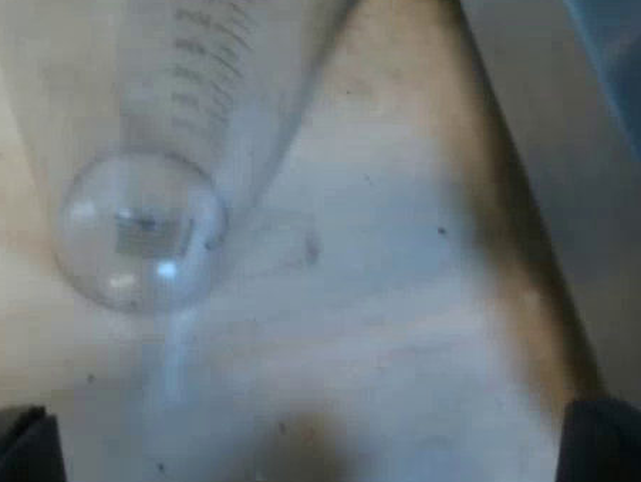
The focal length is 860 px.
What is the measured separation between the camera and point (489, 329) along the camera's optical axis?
0.655 ft

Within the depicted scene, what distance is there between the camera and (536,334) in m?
0.202

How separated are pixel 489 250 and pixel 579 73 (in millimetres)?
51

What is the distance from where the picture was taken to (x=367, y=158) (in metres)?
0.210

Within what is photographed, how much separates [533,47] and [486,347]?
6.6cm

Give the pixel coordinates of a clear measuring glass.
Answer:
(157, 111)

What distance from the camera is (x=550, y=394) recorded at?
0.197 m

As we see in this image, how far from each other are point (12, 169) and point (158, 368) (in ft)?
0.179

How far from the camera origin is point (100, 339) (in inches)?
7.00

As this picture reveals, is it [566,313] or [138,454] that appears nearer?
[138,454]

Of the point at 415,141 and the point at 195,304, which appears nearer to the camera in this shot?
the point at 195,304

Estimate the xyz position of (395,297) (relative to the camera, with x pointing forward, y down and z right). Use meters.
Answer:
(0.197, 0.013, 0.017)

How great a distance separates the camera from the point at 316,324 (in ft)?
0.624

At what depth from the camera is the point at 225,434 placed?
6.94 inches

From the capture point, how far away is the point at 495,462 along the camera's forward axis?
0.188 m

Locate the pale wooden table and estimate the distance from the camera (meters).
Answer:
(392, 339), 0.193 meters

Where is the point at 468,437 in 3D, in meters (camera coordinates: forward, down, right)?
(0.188, 0.043, 0.032)
